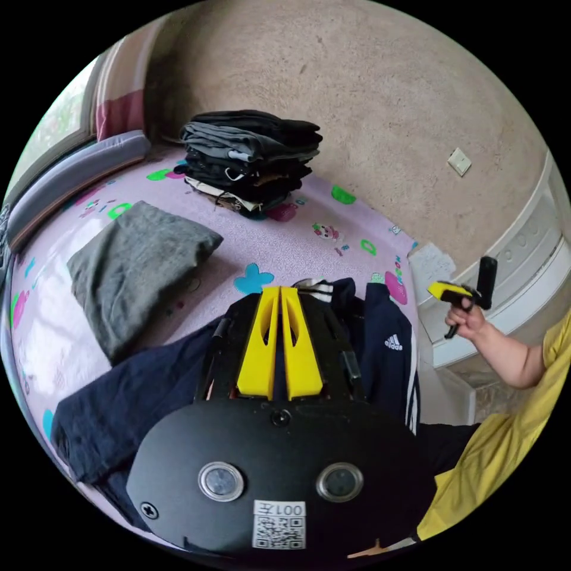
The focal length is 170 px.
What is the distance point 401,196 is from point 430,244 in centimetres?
32.2

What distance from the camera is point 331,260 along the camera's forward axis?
564 mm

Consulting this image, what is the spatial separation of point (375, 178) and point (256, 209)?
62.5 centimetres

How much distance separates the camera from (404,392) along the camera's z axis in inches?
11.14

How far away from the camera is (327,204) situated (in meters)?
0.796

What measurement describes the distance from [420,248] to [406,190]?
0.355 m

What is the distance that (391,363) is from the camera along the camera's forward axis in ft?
1.080

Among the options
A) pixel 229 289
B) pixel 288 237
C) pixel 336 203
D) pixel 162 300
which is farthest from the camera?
pixel 336 203

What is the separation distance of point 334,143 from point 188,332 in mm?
962

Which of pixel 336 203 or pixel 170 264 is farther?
pixel 336 203

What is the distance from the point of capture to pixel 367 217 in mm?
808

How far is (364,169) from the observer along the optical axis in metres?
0.651

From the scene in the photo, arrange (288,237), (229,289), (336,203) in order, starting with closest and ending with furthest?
(229,289)
(288,237)
(336,203)

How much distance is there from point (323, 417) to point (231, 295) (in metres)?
0.358

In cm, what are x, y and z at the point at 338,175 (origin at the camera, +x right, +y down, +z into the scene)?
(25.8, -59.4, 72.9)

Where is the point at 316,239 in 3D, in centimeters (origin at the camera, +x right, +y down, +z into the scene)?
(10.3, -18.8, 60.1)

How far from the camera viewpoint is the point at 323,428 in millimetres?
43

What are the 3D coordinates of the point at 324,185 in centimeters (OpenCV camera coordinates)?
(19.5, -56.7, 79.5)

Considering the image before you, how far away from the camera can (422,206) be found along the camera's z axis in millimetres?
634

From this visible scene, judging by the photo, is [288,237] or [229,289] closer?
[229,289]

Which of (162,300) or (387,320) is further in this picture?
(387,320)

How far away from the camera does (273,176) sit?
1.419 ft

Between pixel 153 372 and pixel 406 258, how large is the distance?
1138 millimetres
